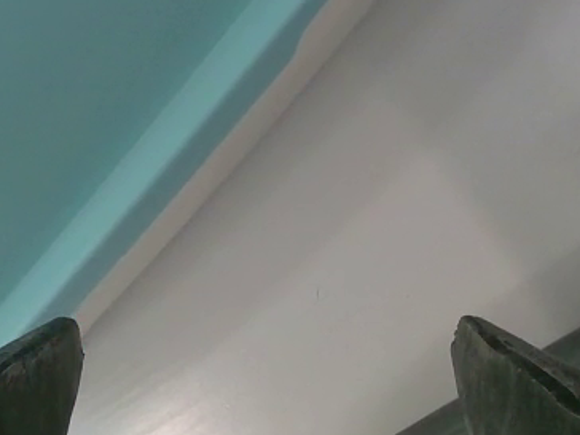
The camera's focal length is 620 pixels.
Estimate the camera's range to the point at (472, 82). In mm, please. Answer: 238
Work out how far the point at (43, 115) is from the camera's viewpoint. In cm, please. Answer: 15.3
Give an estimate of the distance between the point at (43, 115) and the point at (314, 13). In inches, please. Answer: 3.0
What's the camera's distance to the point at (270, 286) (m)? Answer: 0.255
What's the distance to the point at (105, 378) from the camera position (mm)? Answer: 276
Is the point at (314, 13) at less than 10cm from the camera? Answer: No
